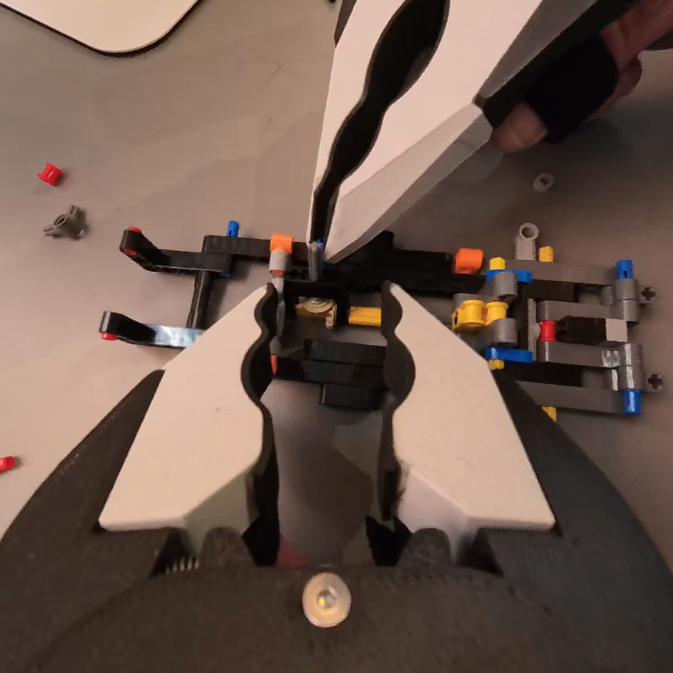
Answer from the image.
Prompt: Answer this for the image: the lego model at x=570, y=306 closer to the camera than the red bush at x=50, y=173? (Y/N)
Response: Y

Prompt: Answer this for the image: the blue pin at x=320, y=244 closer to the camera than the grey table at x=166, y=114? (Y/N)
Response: Y

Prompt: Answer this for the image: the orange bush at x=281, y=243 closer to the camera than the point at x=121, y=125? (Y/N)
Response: Y

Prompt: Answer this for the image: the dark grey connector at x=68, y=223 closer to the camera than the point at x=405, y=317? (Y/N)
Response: N

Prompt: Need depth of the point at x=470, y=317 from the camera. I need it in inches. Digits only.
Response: 5.7

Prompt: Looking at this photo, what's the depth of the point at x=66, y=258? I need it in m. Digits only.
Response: 0.173

